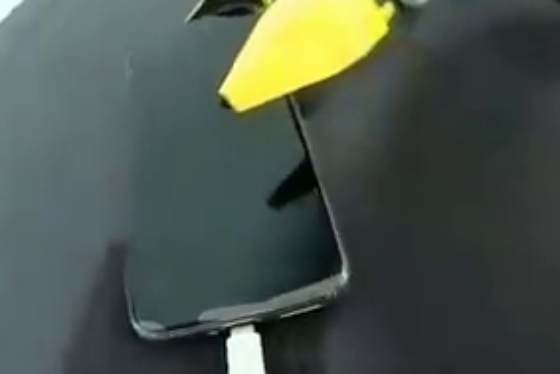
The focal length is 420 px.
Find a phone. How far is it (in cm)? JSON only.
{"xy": [230, 234], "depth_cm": 14.1}
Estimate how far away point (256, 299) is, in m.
0.13
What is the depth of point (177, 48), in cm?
20.7
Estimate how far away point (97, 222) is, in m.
0.17
